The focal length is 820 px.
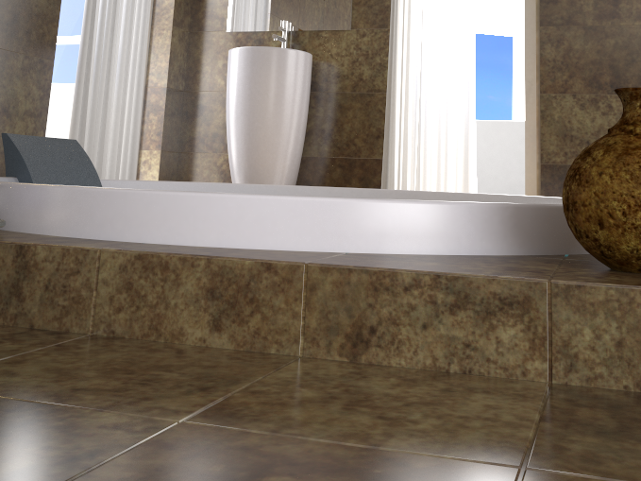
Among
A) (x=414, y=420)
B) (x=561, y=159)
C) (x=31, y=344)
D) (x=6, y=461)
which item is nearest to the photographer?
(x=6, y=461)

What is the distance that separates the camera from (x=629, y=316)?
1.06 m

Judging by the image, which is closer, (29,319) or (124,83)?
(29,319)

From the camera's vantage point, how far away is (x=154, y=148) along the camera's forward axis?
15.4 feet

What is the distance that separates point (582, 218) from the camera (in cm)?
120

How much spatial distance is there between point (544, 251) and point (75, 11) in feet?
13.0

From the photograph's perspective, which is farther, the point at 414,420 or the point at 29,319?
the point at 29,319

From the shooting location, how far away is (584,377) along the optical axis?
1085 mm

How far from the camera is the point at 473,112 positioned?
4.27 metres

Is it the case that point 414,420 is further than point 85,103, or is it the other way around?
point 85,103

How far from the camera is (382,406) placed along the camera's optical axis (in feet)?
3.17

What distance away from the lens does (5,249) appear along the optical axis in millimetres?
1367

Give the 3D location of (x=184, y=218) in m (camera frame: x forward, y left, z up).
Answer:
(1.40, 0.22, 0.04)

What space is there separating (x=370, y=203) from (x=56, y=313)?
0.51m

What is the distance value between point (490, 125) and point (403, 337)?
5.86 m

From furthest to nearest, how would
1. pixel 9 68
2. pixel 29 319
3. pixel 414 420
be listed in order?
1. pixel 9 68
2. pixel 29 319
3. pixel 414 420

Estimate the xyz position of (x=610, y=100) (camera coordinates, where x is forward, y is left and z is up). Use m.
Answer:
(4.04, -1.46, 0.68)

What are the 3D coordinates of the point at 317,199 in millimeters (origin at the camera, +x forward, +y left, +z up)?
(1374, 5, 66)

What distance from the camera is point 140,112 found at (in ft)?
14.1

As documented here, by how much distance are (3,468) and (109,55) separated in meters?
3.51

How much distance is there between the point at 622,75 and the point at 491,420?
3.51 m

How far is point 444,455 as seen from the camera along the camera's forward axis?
811 millimetres

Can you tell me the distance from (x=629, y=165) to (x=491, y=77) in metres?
19.4
